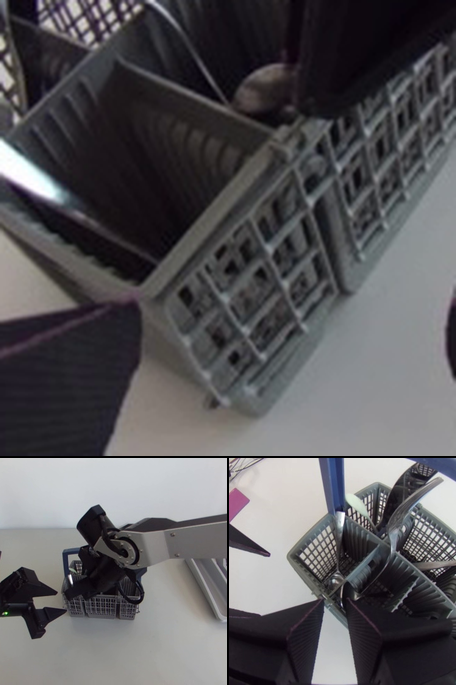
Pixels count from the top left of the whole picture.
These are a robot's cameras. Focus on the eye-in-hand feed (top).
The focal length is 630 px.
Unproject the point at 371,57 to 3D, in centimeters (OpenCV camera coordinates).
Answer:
(2.9, -3.5, 12.3)

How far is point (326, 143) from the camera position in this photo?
167 millimetres

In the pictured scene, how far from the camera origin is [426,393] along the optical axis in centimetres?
22.2

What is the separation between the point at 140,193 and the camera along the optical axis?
0.723ft

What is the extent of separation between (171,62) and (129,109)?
2.2cm

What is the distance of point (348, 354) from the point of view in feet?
0.786

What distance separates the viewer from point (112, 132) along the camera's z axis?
0.661 ft

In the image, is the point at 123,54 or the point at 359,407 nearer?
the point at 123,54

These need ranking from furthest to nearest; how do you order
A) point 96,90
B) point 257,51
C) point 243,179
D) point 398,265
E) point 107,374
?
1. point 398,265
2. point 257,51
3. point 96,90
4. point 243,179
5. point 107,374

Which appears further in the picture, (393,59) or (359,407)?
(359,407)

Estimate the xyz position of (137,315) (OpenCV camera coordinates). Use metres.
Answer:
(-0.017, 0.016, 0.115)

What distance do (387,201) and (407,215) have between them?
37 mm

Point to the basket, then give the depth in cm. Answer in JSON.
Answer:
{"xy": [265, 226], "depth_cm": 16.0}

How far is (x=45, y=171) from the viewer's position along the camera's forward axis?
18.7 cm

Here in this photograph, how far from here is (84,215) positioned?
7.36 inches

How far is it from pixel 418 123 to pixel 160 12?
3.79 inches

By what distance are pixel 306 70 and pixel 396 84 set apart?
0.068 m

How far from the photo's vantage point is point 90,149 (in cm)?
19.8
